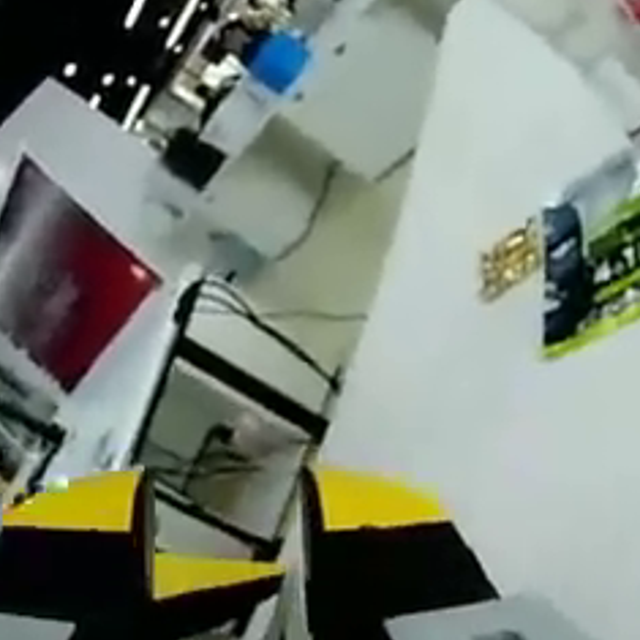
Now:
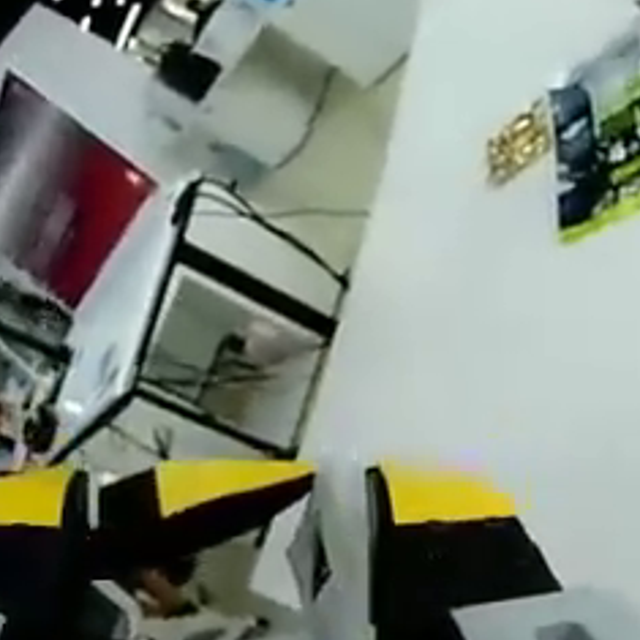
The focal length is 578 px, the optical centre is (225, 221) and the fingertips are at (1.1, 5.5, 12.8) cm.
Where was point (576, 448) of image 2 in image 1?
[545, 551]
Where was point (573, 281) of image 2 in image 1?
[552, 397]
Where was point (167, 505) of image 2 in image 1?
[158, 588]
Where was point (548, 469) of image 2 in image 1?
[519, 570]
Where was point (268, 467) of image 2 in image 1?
[252, 565]
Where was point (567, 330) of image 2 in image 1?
[544, 442]
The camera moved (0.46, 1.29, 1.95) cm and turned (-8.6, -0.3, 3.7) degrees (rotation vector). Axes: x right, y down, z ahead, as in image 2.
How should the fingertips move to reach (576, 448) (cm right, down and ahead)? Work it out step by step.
In image 1: (545, 551)
Lens distortion: too large to triangulate
Depth by eye ≈ 23.3 cm
Right of the camera ≈ 17.5 cm
Down from the camera ≈ 11.3 cm
Offset = (right, down, depth) - fingertips = (17.5, 11.3, 23.3) - (1.1, 5.5, 12.8) = (16.4, 5.8, 10.5) cm
If I closed now, would that point be between the fingertips? no
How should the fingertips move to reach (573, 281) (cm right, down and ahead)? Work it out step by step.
In image 1: (552, 397)
Lens distortion: too large to triangulate
Depth by eye ≈ 29.6 cm
Right of the camera ≈ 20.5 cm
Down from the camera ≈ 3.6 cm
Offset = (right, down, depth) - fingertips = (20.5, 3.6, 29.6) - (1.1, 5.5, 12.8) = (19.4, -1.9, 16.8) cm
If I closed now, would that point be between the fingertips? no
